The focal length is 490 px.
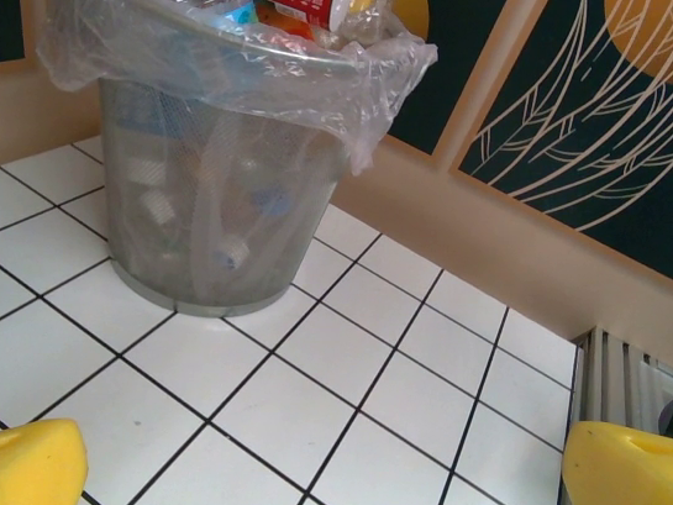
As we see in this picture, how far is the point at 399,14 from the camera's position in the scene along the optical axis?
0.64 metres

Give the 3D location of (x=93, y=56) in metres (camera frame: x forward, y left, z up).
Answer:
(0.337, 0.170, 0.137)

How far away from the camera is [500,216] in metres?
0.69

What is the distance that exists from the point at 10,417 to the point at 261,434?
0.19 meters

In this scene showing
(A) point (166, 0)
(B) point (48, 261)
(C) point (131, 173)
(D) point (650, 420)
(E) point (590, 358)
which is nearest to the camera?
(A) point (166, 0)

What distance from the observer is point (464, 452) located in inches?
18.13

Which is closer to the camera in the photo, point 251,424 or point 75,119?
point 251,424

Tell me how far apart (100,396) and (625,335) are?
669 millimetres

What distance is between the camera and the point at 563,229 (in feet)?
2.18

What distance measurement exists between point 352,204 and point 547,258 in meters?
0.30

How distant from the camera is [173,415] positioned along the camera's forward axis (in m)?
0.40

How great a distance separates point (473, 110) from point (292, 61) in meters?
0.40

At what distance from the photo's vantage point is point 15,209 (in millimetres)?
515

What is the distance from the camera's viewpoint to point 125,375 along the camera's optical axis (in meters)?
0.41

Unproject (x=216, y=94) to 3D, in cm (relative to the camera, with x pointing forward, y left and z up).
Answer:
(32.5, 8.0, 10.5)

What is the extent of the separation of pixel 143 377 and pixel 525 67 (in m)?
0.55

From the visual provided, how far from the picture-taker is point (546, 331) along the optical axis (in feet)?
2.14

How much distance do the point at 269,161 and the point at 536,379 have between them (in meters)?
0.41

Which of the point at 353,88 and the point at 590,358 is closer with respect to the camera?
the point at 353,88

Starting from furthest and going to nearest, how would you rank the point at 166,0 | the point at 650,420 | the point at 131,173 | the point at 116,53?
the point at 650,420 → the point at 131,173 → the point at 116,53 → the point at 166,0

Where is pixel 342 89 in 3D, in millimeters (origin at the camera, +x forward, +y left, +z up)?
(331, -4, 109)

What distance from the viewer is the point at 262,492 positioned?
37.1cm

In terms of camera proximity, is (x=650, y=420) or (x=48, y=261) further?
(x=650, y=420)
